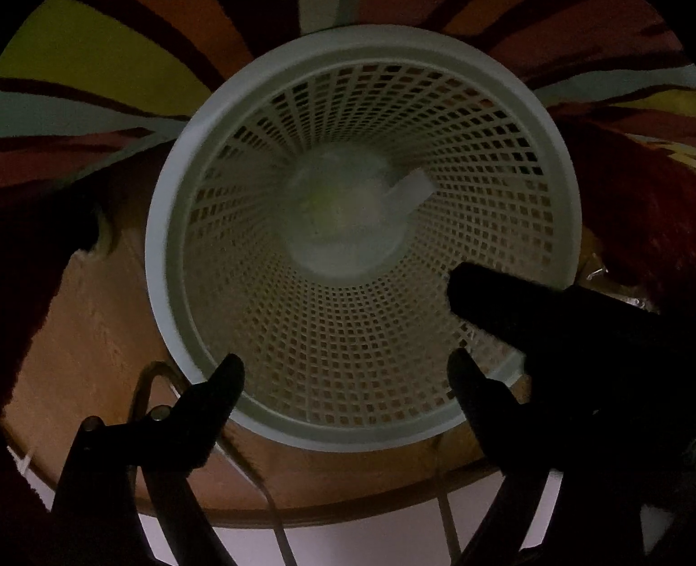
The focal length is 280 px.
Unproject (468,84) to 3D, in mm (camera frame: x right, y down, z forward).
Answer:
(54, -88, 92)

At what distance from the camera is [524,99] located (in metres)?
0.086

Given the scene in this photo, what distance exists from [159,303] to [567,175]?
21.1 cm

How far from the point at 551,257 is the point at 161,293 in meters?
0.215

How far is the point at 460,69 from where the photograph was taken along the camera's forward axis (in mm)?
83

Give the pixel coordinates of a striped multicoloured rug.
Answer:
[97,58]

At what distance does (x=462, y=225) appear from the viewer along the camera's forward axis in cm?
21.3

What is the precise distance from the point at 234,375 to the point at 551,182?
0.598 feet

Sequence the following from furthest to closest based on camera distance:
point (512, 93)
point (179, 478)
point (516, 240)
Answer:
1. point (516, 240)
2. point (512, 93)
3. point (179, 478)

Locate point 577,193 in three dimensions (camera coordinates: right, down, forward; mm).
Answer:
(130, -51, 111)

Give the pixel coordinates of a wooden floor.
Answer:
[97, 334]

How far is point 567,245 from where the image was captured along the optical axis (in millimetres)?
130

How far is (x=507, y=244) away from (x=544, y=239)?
0.105 feet

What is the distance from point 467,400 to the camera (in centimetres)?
7.9

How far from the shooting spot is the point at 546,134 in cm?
9.5

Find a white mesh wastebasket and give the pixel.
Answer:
[165, 244]

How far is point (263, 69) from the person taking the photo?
0.239 feet

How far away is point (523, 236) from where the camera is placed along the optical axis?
6.30 inches

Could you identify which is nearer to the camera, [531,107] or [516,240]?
[531,107]

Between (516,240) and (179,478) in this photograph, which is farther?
(516,240)
